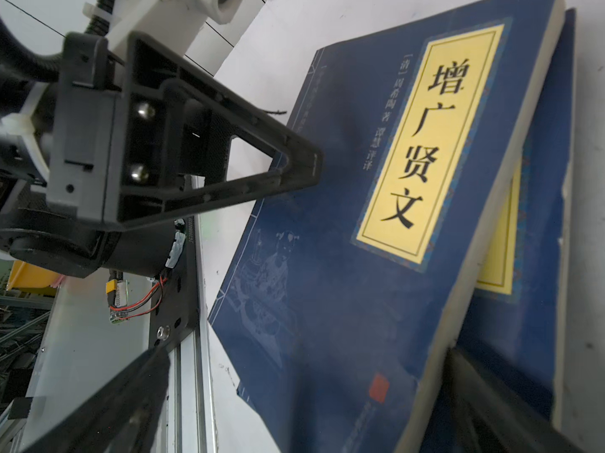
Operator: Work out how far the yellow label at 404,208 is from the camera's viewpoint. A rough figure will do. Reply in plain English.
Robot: Looks like 11 cm.
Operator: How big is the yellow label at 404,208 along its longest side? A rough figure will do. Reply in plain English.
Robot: About 9 cm, I think.
